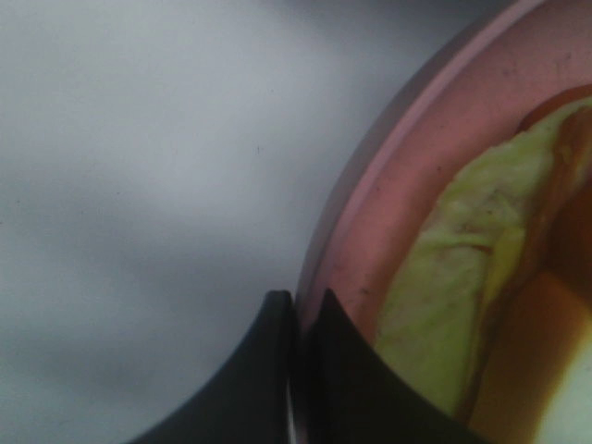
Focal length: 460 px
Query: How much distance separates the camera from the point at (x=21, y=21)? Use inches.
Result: Roughly 7.6 in from the viewpoint.
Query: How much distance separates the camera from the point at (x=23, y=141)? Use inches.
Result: Roughly 8.1 in from the viewpoint.
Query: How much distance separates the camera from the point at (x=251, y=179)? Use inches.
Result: Roughly 9.5 in from the viewpoint.
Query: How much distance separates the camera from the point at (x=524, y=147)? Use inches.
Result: Roughly 4.8 in from the viewpoint.
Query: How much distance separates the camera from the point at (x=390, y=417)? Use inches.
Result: Roughly 2.6 in from the viewpoint.
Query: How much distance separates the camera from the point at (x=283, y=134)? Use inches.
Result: Roughly 9.5 in from the viewpoint.
